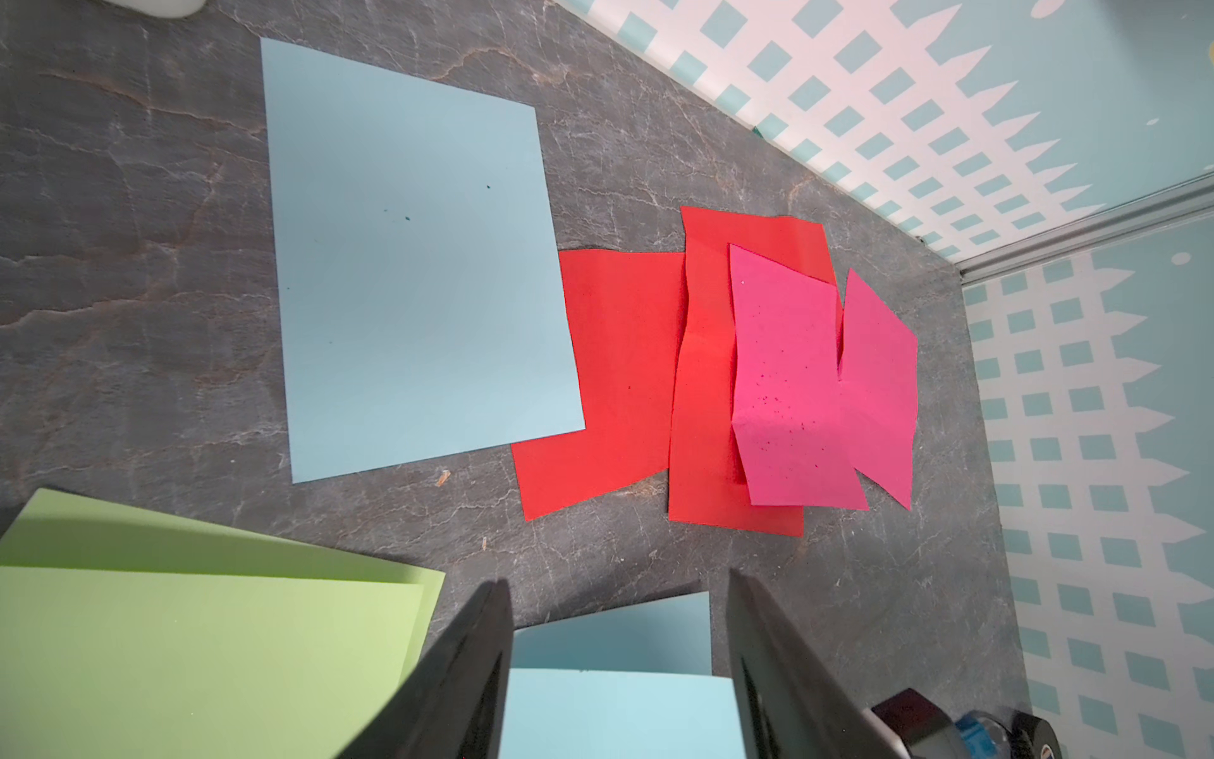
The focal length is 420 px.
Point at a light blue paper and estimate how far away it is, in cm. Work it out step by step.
Location: (427, 349)
Endpoints: (406, 76), (438, 455)
Apparent size = √((438 - 406)² + (455 - 76)²) = 380 px
Real size ≈ 20.8 cm
Distance = focal length × real size / apparent size = 420 × 20.8 / 380 = 23.0 cm
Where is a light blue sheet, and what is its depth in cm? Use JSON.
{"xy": [588, 715], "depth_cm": 22.7}
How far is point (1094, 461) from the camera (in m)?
0.556
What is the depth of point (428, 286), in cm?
23.4
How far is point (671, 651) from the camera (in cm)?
26.8
